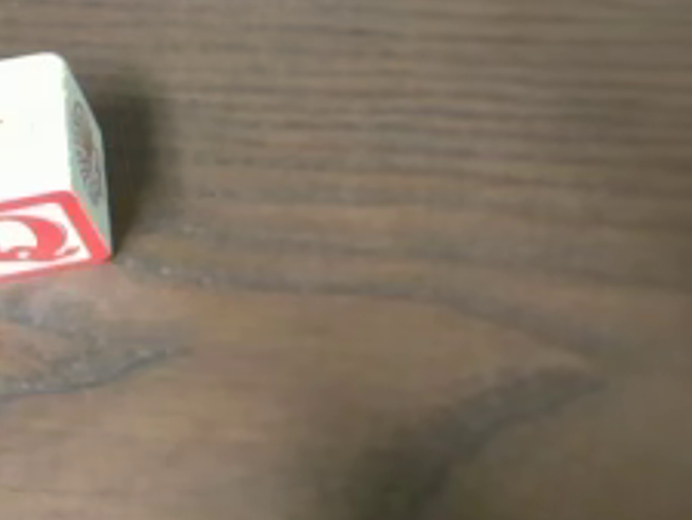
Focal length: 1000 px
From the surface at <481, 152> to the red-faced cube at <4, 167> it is 9.4 cm.
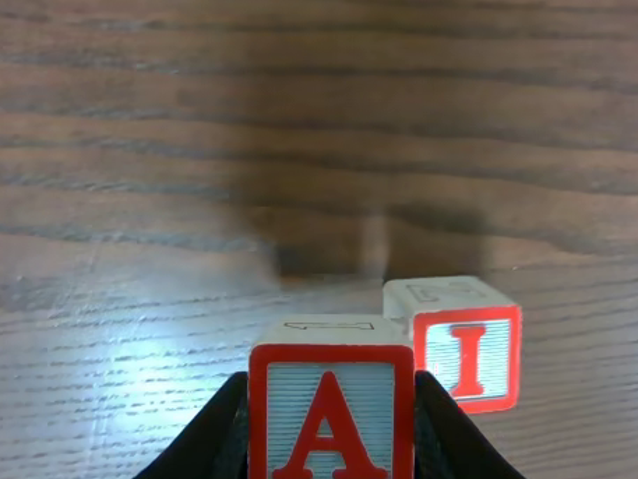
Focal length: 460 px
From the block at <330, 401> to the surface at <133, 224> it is 8.4 cm.
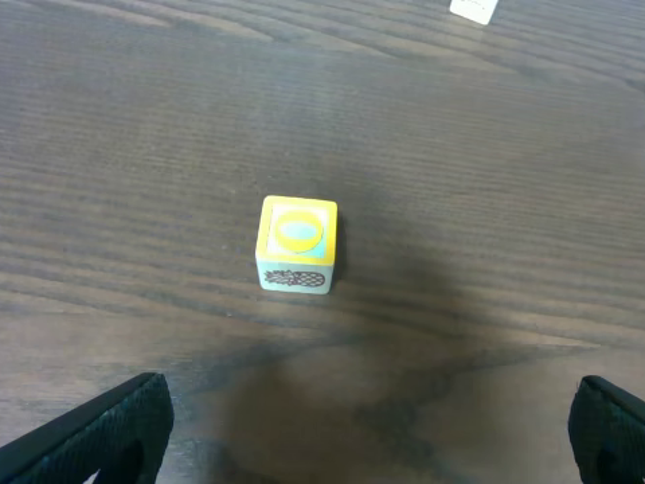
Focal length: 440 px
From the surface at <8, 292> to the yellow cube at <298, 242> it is 11.9 cm.
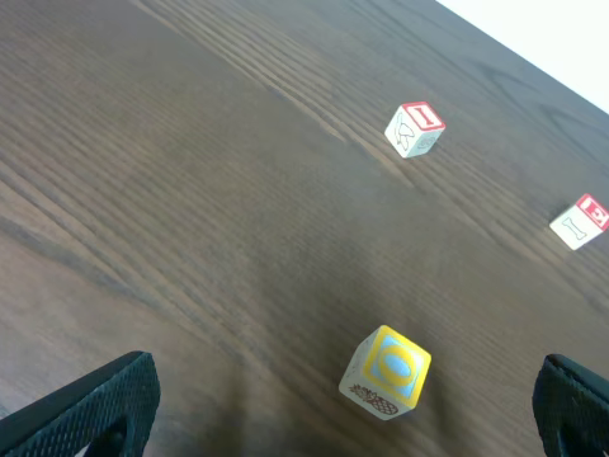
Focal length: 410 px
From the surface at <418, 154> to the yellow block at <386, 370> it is 19.8 cm.
